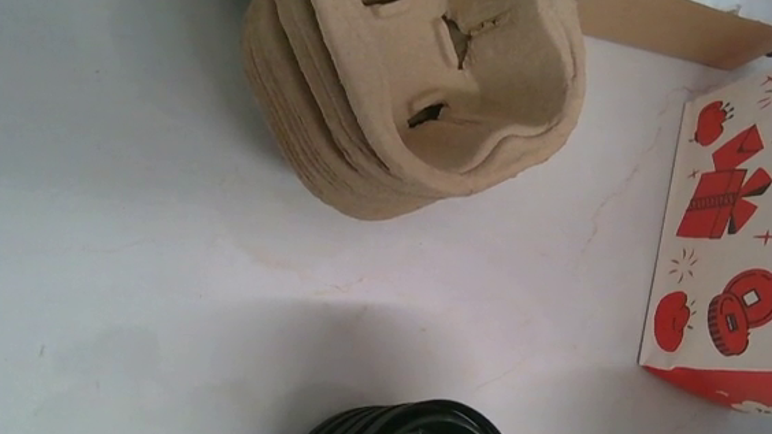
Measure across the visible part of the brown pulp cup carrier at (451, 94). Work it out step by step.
Real size ≈ 12.6 cm
Opposite edges: (255, 94), (583, 94)
Size in the image = 583 − 255 = 328 px
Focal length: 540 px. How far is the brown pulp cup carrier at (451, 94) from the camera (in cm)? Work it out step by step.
Depth = focal length × real size ÷ size in the image = 540 × 12.6 ÷ 328 = 20.7 cm
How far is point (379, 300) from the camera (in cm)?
27.0
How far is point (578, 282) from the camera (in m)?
0.336
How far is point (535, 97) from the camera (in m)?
0.215
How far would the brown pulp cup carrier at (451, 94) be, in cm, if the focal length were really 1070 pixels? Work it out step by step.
Depth = focal length × real size ÷ size in the image = 1070 × 12.6 ÷ 328 = 41.1 cm
